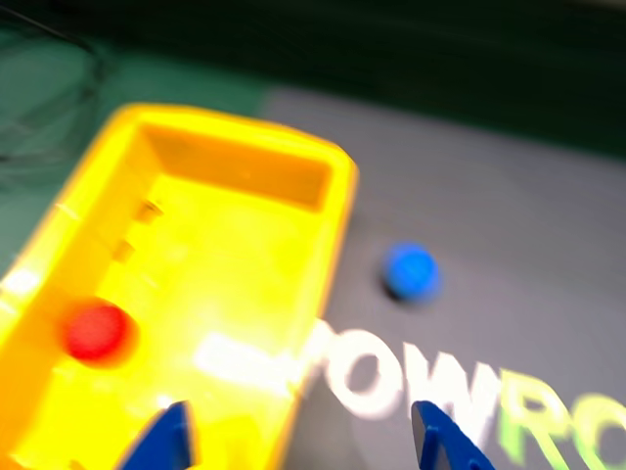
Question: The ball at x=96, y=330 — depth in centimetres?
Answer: 18.5

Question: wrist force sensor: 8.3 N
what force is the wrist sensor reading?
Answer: 8.3 N

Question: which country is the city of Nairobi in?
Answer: Nairobi is in Kenya.

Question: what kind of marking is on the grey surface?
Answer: Large printed letters

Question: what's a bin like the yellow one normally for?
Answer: It's normally used for holding or sorting small items.

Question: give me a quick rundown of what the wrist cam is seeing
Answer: A yellow bin sits on the left with a round red object inside it, and a round blue object lies on the grey surface to its right. Large white and yellow-green lettering is printed on the surface, and the tips of the gripper show at the bottom edge. The image is quite blurry.

